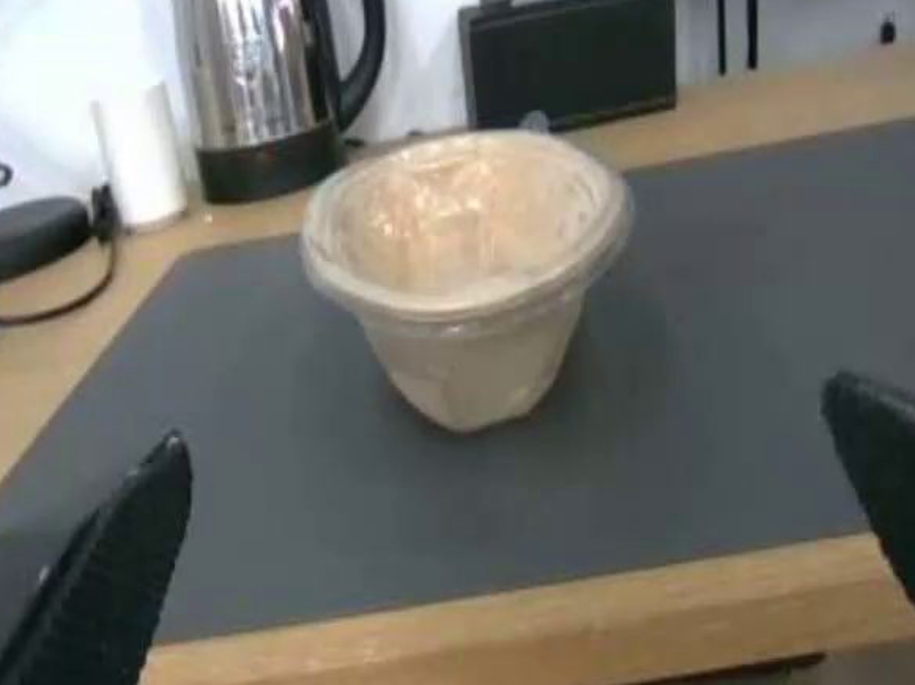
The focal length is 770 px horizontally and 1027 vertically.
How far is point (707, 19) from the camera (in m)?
2.532
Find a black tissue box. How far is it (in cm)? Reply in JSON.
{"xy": [583, 60], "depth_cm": 70.6}
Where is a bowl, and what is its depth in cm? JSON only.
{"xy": [463, 244], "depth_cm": 41.1}
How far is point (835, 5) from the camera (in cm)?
253.5
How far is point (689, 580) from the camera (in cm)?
22.7
